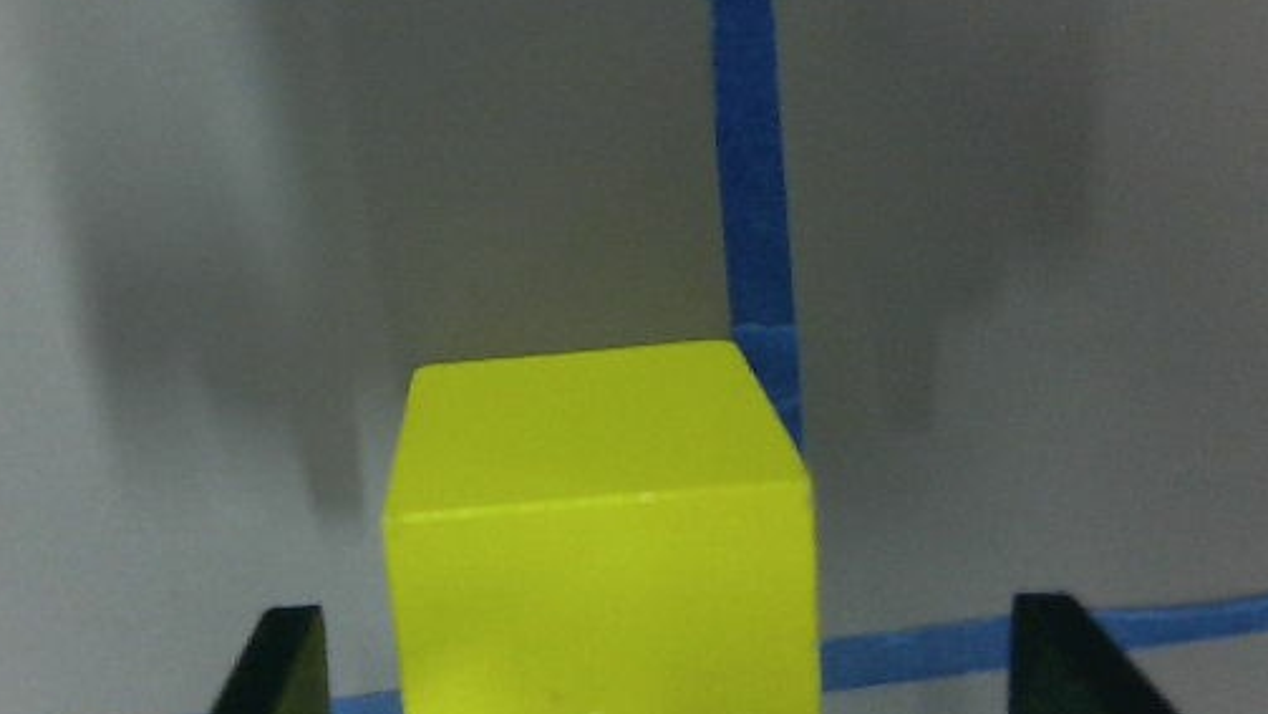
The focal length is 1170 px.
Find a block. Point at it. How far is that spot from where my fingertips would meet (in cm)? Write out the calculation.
Where the fingertips would meet: at (662, 631), depth ≈ 16.0 cm
Block: at (601, 548), depth ≈ 13.5 cm
Ahead = object depth - fingertip depth = 13.5 - 16.0 = -2.5 cm
Right of the fingertips ≈ -0.9 cm
Down from the fingertips ≈ -1.9 cm
Straight-line distance = √(ahead² + right² + down²) = √((-2.5)² + (-0.9)² + (-1.9)²) = 3.3 cm
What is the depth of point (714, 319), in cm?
18.1
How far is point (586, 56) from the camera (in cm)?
17.2
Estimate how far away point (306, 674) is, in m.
0.136
